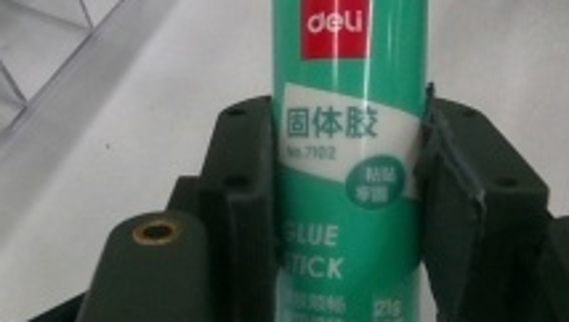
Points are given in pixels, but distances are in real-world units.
- measured distance point (126, 310) to point (89, 179): 14.4 cm.
- depth at point (559, 264): 6.7 cm.
- depth of point (362, 78): 8.2 cm.
